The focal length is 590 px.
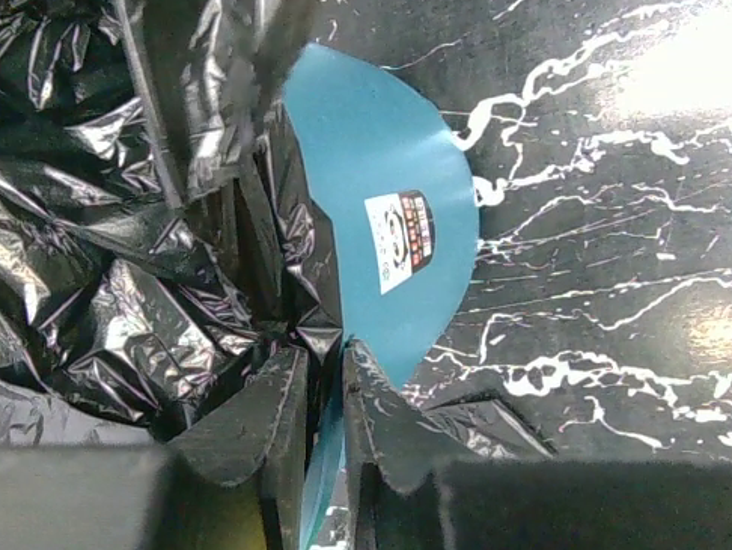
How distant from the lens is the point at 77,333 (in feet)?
0.50

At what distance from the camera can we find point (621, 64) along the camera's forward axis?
337mm

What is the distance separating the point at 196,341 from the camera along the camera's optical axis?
145 millimetres

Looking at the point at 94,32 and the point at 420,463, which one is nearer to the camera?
the point at 420,463

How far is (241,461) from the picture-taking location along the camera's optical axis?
0.234 feet

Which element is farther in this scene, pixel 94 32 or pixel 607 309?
pixel 607 309

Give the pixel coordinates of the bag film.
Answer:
(30,207)

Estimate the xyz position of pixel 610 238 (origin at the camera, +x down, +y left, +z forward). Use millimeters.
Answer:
(-22, -146, 360)

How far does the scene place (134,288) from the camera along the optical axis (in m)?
0.15

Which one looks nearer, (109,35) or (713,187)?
(109,35)

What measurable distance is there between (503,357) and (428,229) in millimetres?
219

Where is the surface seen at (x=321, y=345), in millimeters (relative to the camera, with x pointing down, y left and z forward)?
(16, 10, 136)

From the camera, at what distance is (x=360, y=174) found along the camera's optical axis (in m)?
0.17

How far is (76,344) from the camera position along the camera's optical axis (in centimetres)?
15.2

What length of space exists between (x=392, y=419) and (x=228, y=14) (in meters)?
0.07

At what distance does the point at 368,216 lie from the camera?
0.17m

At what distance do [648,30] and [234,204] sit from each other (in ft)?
0.95

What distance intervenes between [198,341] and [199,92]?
0.07 metres
